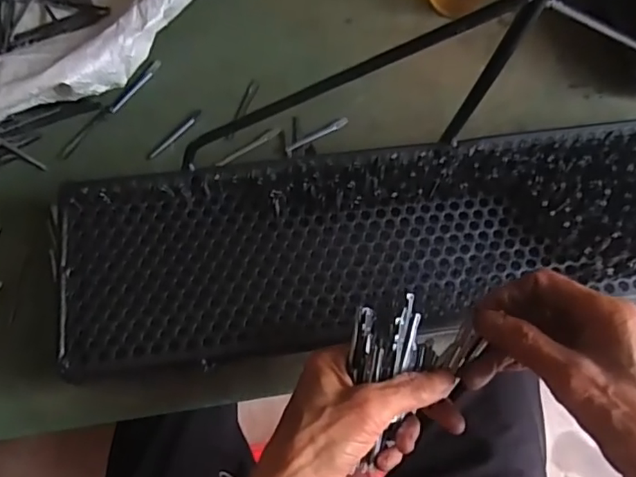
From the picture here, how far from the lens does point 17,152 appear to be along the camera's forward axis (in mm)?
480

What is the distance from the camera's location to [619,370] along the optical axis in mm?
281

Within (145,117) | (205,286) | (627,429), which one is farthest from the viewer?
(145,117)

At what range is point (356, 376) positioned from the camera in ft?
1.07

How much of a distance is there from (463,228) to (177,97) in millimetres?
289

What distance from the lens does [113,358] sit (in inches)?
14.73

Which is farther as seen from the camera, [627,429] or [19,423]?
[19,423]

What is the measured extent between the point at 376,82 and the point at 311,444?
0.35 meters

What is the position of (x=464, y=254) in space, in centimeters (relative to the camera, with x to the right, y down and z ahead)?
(11.0, 1.2, 41.0)

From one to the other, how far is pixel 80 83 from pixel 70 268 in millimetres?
158

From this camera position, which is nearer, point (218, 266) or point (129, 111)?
point (218, 266)

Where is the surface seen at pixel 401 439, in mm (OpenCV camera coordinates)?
(51, 123, 332)

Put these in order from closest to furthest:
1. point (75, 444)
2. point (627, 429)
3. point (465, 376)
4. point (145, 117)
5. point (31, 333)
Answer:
point (627, 429), point (465, 376), point (31, 333), point (145, 117), point (75, 444)

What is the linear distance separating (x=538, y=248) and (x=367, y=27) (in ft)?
0.93

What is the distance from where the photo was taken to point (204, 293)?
0.39 meters

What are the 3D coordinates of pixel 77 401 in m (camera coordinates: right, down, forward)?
(-0.190, 0.129, 0.426)

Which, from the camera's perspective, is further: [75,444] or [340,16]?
[75,444]

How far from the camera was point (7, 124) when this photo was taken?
0.48 m

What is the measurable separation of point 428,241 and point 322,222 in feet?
0.27

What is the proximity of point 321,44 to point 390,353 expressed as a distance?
336 millimetres

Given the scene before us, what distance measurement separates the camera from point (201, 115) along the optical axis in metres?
0.50

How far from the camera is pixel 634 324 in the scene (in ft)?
0.96

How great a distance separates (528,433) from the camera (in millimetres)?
508
